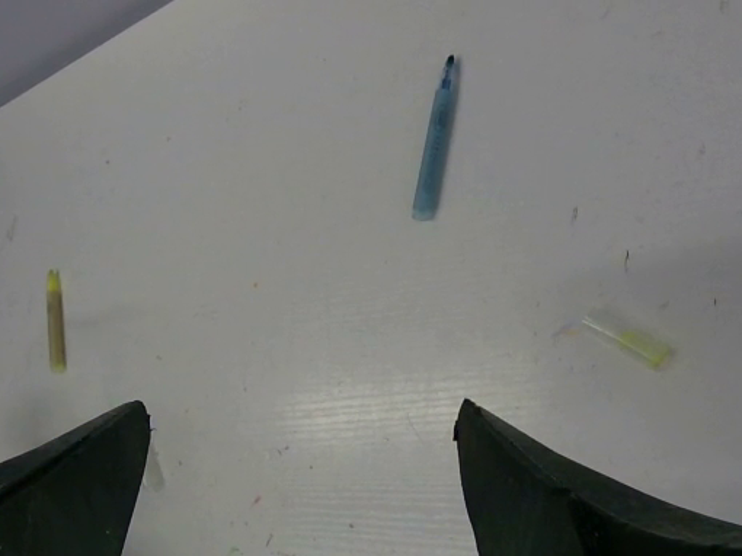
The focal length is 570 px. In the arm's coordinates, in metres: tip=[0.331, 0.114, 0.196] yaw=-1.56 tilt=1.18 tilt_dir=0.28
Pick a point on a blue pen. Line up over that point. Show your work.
Blue pen: pixel (437, 139)
Going straight down, the gripper lands at: (512, 447)
Offset right in the picture ≈ -0.028 m
Offset up in the picture ≈ 0.184 m
Picture right, in the arm's axes = (cos(yaw), sin(yaw)) = (cos(-1.56), sin(-1.56)) = (0.011, -1.000)
Picture up, in the arm's axes = (-sin(yaw), cos(yaw)) = (1.000, 0.011)
Move = offset right × picture right + offset up × picture up = -0.028 × (0.011, -1.000) + 0.184 × (1.000, 0.011) = (0.184, 0.030) m
New position = tip + move = (0.331, 0.114) + (0.184, 0.030) = (0.515, 0.144) m
Length of the move = √(0.184² + 0.030²) = 0.186 m
Lined up to begin with (within 0.02 m)? 0.186 ≥ 0.02, so no
